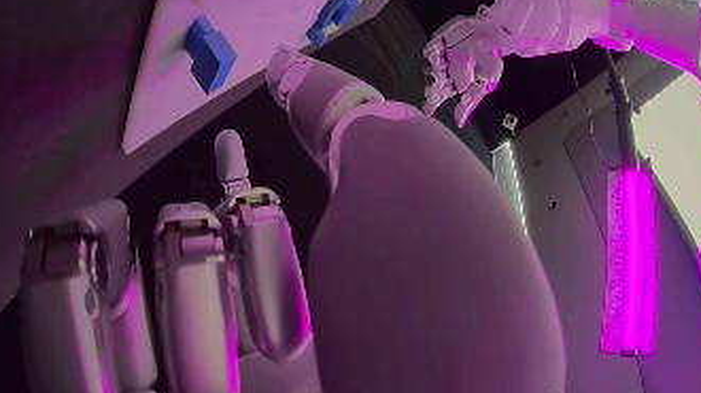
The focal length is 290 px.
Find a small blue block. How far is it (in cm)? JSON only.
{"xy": [211, 54], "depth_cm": 12.2}
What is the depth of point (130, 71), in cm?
12.1
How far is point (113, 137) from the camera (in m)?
0.151
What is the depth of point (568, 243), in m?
1.471
